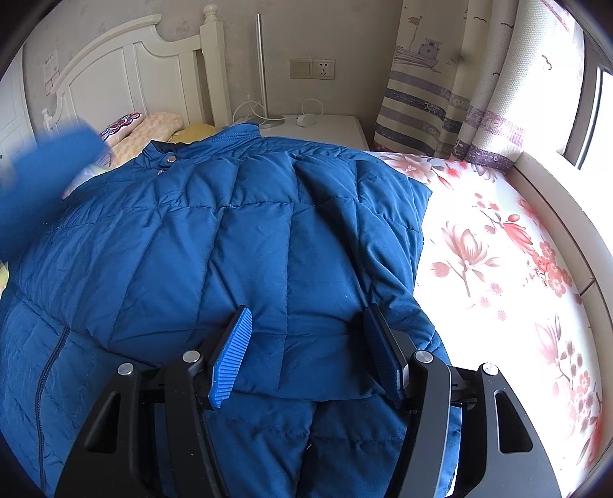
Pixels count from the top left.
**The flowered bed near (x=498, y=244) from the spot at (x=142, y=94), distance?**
Around 1.331 meters

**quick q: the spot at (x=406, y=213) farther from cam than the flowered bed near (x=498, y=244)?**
Nope

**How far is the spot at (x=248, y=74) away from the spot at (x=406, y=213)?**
Around 0.954 meters

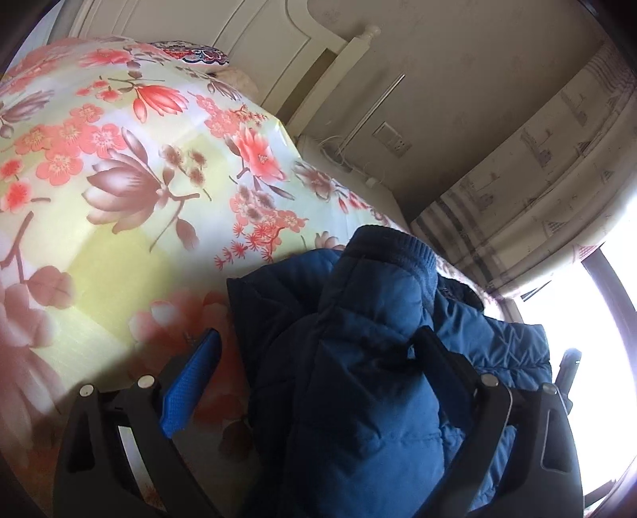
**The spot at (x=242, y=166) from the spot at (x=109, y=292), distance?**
Around 0.154 meters

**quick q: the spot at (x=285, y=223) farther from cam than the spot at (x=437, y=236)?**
Nope

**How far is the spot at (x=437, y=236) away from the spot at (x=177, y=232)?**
Around 0.934 meters

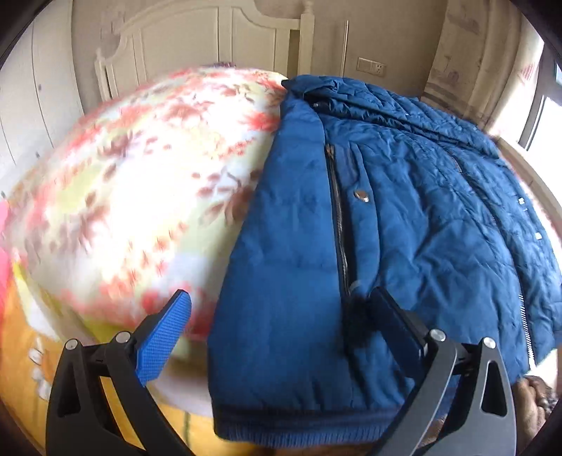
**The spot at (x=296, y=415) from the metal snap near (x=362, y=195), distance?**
Around 0.150 meters

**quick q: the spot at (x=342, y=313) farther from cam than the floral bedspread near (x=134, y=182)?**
Nope

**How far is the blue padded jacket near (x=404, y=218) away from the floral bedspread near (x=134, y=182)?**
Around 0.234 meters

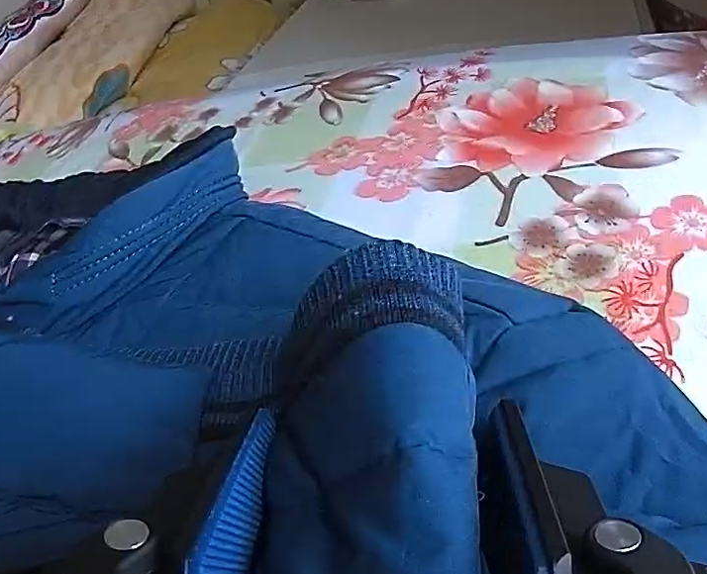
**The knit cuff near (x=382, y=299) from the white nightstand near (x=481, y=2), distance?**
Around 0.703 meters

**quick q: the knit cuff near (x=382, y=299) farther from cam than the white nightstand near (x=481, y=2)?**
Nope

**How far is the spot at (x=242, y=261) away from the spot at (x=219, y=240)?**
Around 0.016 meters

